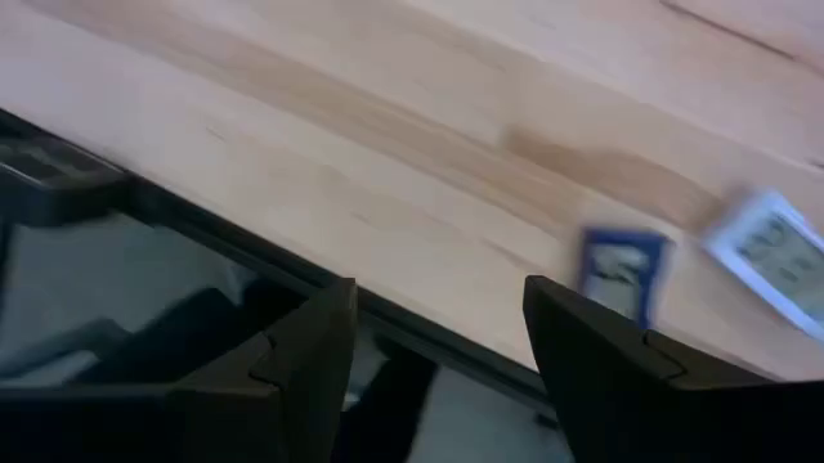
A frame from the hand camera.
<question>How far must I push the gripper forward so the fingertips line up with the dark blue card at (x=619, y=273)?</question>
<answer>Estimated 0.080m.</answer>
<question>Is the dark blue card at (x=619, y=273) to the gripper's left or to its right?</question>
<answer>That's right.</answer>
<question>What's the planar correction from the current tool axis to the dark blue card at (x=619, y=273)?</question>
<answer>Go 0.087m to the right and 0.031m down.</answer>
